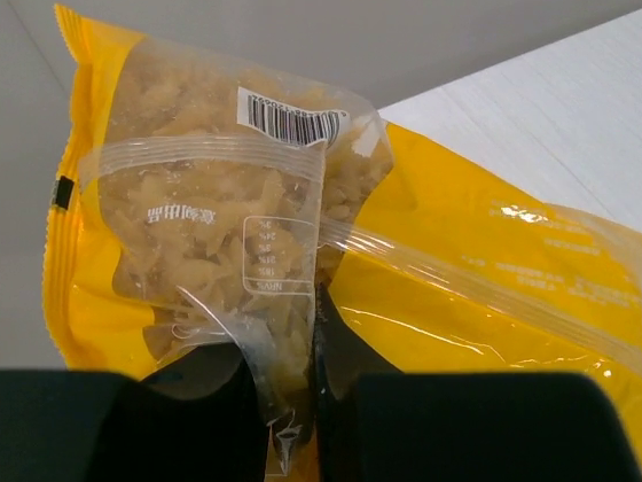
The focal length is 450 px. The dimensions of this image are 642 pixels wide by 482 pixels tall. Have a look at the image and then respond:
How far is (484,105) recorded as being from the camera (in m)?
0.285

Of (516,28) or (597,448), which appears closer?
(597,448)

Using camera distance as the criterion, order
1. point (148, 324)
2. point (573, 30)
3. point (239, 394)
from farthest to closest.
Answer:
point (573, 30)
point (148, 324)
point (239, 394)

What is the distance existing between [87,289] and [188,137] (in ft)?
0.137

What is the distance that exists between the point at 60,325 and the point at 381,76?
378mm

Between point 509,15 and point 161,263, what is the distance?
0.390m

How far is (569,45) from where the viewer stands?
12.41 inches

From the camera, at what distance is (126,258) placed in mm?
97

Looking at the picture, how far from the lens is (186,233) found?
9.7cm

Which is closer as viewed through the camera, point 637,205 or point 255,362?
point 255,362

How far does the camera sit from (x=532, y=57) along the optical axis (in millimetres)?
309

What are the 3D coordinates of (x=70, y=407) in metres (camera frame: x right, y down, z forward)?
(-0.018, 0.012, 0.032)

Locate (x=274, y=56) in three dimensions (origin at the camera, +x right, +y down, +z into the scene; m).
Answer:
(-0.041, -0.161, 0.391)

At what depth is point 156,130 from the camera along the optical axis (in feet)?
0.346

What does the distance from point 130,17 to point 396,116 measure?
0.231 m

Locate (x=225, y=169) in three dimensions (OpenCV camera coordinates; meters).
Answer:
(-0.022, -0.017, 0.104)

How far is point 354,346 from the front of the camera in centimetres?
9.1

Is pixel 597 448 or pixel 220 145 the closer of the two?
pixel 597 448

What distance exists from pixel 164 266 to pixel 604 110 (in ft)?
0.964

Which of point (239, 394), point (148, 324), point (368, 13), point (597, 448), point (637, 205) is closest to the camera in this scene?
point (597, 448)

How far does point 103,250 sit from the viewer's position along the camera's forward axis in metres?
0.099

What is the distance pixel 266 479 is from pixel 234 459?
36mm

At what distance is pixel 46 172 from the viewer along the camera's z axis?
1.237 ft
